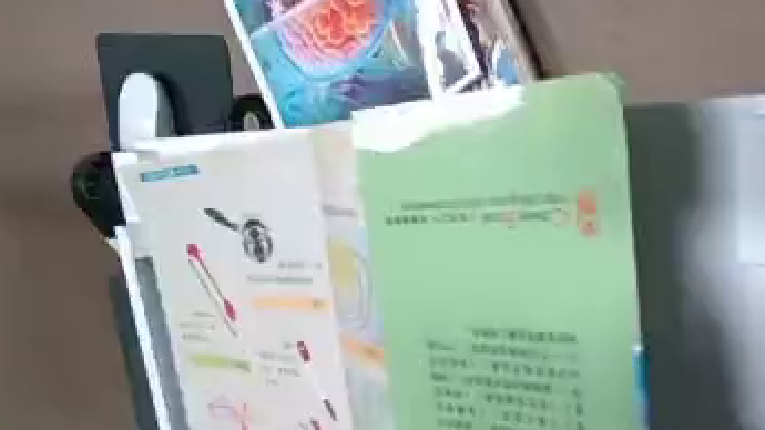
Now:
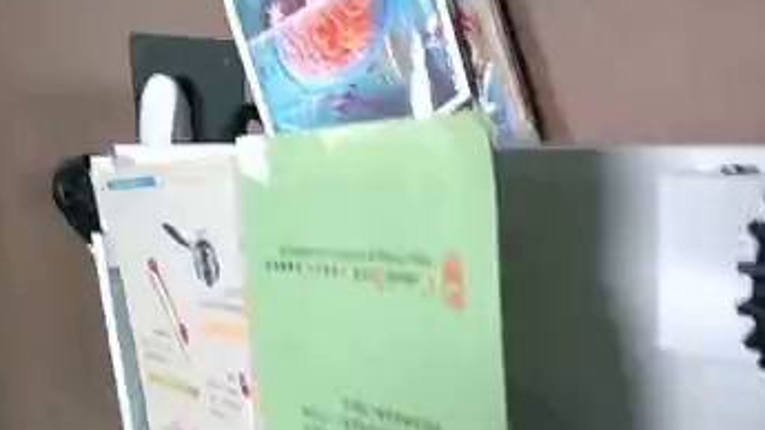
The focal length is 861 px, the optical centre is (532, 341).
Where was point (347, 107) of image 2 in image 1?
[356, 91]
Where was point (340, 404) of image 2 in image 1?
[468, 333]
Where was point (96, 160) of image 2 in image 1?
[117, 156]
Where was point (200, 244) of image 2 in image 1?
[250, 224]
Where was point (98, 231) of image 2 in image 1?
[122, 224]
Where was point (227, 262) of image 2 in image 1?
[285, 237]
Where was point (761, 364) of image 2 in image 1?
out of view
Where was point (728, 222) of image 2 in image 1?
out of view
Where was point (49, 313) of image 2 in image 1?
[12, 324]
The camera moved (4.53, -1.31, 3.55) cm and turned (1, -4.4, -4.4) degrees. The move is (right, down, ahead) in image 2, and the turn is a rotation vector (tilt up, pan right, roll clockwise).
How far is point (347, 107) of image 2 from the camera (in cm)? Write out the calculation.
Same point in image 1: (356, 91)
Lens distortion: small
With the camera's turn undone = (356, 91) rotated by (-1, 4.4, 4.4) degrees = (443, 100)
Parallax in x = 443 - 347 = 96 px
Pixels from centre = 443 - 532 = -89 px
Depth = (focal length * move right - pixels from centre * move ahead) / parallax = (861 * 4.53 - (-89) * 3.55) / 96 = (3900.33 - (-315.95)) / 96 = 4216.28 / 96 = 43.9 cm
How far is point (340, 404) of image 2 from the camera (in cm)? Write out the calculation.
Same point in image 1: (468, 333)
Lens distortion: small
With the camera's turn undone = (468, 333) rotated by (-1, 4.4, 4.4) degrees = (534, 346)
Parallax in x = 534 - 340 = 194 px
Pixels from centre = 534 - 532 = 2 px
Depth = (focal length * move right - pixels from centre * move ahead) / parallax = (861 * 4.53 - 2 * 3.55) / 194 = (3900.33 - 7.1) / 194 = 3893.23 / 194 = 20.1 cm
